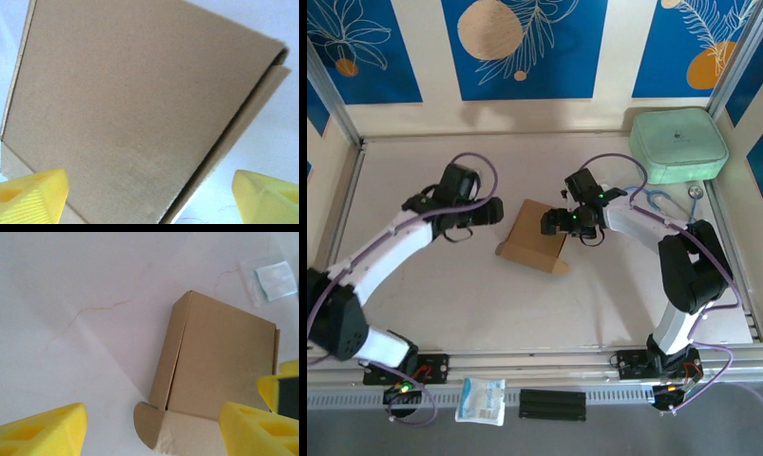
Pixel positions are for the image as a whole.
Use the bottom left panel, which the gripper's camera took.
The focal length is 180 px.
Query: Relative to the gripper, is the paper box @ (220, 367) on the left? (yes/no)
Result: no
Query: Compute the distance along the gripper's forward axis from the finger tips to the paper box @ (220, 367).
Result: 126 mm
